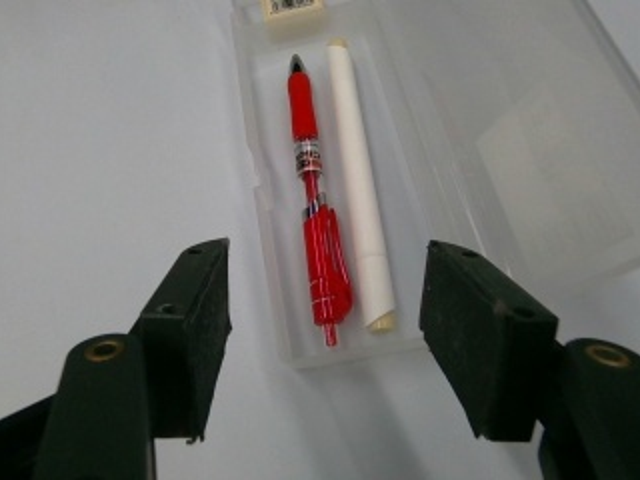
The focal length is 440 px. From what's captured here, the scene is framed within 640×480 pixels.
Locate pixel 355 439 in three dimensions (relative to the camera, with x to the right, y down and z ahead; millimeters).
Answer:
(12, 72, 158)

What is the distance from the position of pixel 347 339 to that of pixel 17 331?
0.479ft

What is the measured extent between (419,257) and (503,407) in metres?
0.111

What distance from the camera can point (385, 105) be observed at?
215 millimetres

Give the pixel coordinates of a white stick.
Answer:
(357, 189)

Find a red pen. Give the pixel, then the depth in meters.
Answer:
(315, 215), 0.184 meters

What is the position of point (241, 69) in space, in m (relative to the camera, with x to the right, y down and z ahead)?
(-0.043, -0.093, 0.232)

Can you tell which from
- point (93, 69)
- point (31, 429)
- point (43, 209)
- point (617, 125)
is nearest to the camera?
point (31, 429)

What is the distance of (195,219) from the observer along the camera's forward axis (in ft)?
0.650

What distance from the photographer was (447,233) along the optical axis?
18.7 centimetres

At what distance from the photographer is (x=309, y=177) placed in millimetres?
193

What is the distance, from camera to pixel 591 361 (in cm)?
6.8

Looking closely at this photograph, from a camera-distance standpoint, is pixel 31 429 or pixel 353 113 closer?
pixel 31 429

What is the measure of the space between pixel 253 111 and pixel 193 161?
40 mm

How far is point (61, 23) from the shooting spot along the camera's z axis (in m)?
0.261

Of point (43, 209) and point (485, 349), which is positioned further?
point (43, 209)

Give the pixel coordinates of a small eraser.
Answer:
(291, 7)

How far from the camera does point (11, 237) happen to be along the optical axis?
202mm

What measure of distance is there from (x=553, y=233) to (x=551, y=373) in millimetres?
70

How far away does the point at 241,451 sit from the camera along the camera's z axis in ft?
0.520
